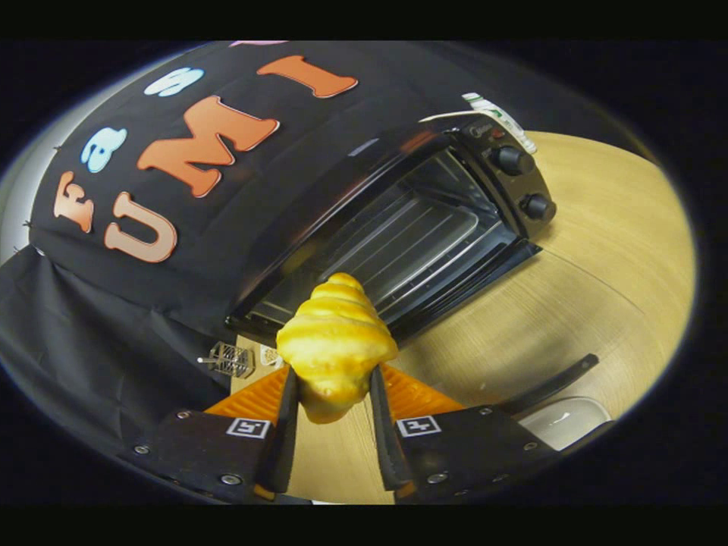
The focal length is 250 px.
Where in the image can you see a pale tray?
[563,420]

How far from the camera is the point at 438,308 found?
0.908 ft

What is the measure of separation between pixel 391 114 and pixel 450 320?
62.9cm

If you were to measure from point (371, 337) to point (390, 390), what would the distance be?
0.119 feet

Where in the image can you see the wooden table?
(563, 304)

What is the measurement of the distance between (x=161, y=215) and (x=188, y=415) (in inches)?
30.65

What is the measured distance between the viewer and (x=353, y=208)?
18.1 centimetres

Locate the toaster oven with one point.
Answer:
(389, 227)

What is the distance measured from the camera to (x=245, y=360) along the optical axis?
564mm

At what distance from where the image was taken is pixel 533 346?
0.607ft

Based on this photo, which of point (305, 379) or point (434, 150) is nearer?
point (305, 379)

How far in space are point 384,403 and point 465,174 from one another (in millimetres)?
210

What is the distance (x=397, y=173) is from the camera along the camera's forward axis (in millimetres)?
171

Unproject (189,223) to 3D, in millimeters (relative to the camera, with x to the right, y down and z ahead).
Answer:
(-517, -181, 602)

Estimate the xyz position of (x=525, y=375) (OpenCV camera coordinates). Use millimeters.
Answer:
(152, 103, 173)

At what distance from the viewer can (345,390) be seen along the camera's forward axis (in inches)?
4.52

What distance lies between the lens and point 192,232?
0.62 m

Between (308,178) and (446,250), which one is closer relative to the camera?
(446,250)

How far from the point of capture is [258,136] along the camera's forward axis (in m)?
0.51

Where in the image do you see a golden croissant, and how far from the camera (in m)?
(337, 345), 0.123 m

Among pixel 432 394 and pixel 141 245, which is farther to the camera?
pixel 141 245
